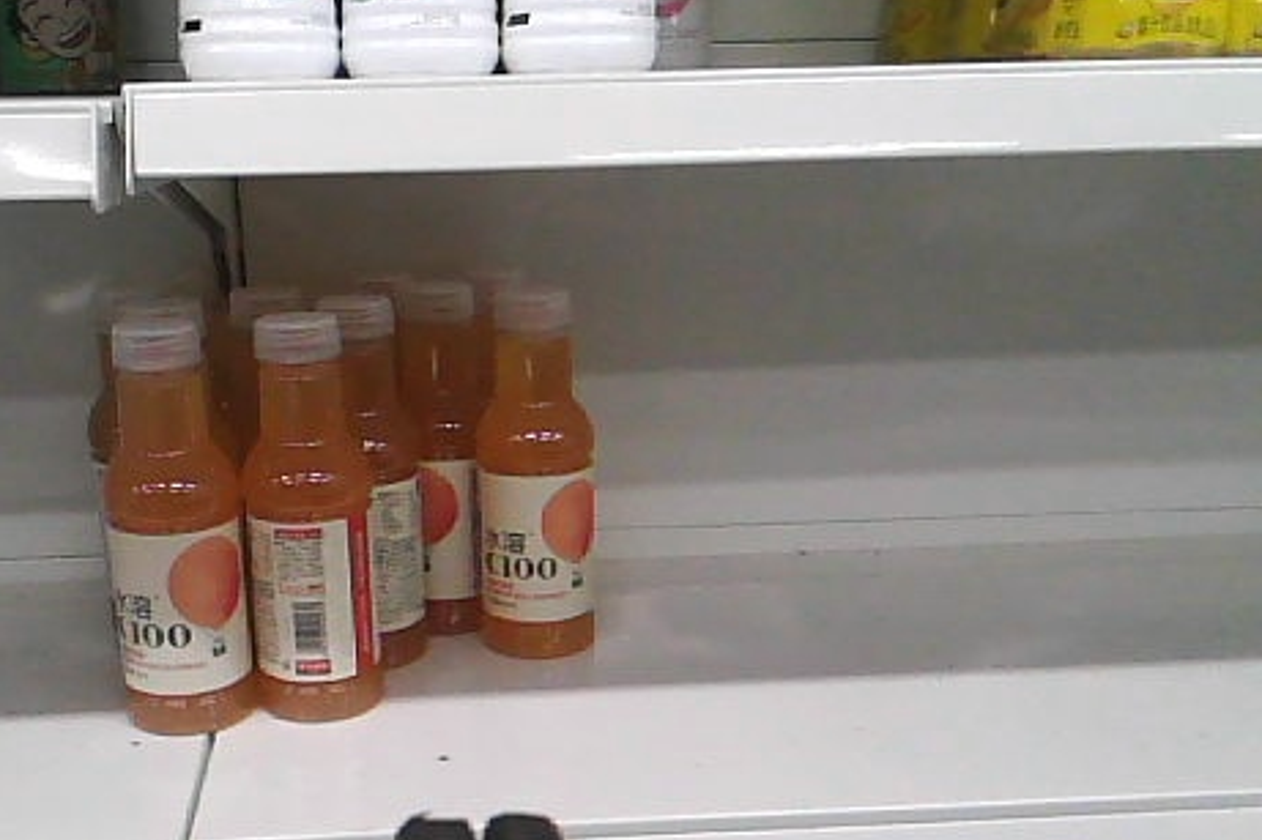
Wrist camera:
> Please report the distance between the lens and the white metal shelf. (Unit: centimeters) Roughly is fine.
60 centimetres.
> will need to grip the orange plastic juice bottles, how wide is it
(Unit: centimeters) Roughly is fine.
6 centimetres.
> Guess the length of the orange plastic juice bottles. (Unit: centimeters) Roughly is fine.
20 centimetres.
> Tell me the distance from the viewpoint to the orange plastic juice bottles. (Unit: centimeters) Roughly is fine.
63 centimetres.
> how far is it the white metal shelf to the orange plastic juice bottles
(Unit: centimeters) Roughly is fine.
32 centimetres.
